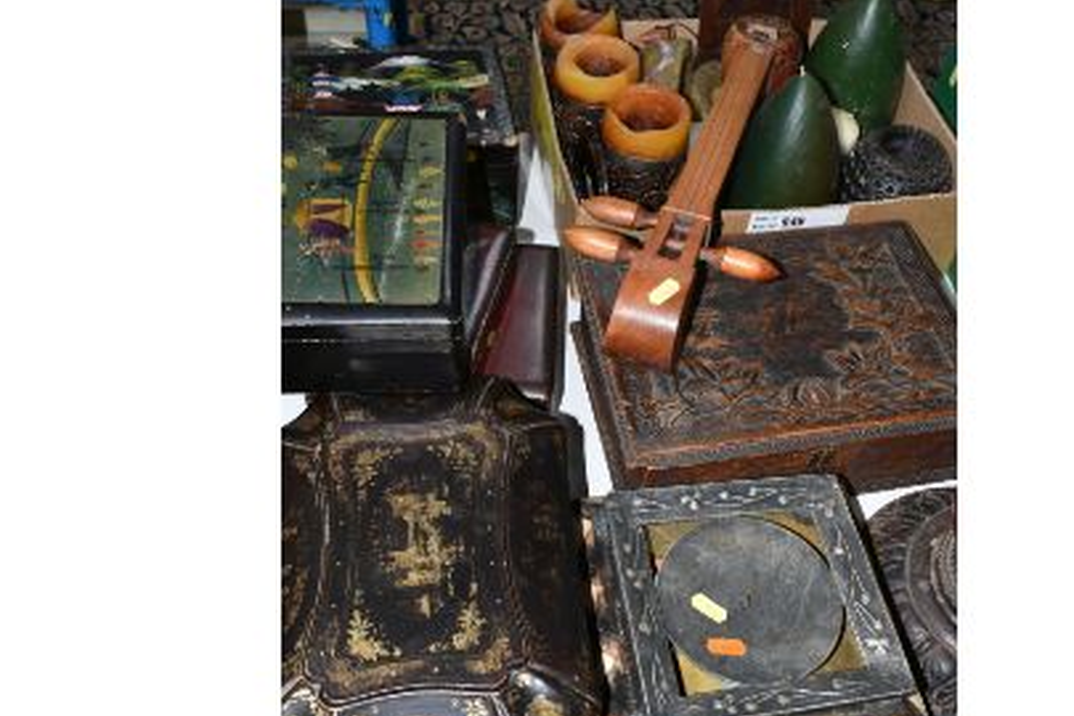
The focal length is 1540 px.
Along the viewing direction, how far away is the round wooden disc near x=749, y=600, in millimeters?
982
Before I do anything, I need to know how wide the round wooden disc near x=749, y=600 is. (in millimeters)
122
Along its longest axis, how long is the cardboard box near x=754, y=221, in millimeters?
359
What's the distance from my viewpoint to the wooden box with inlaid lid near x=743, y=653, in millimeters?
963
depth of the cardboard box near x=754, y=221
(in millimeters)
1228
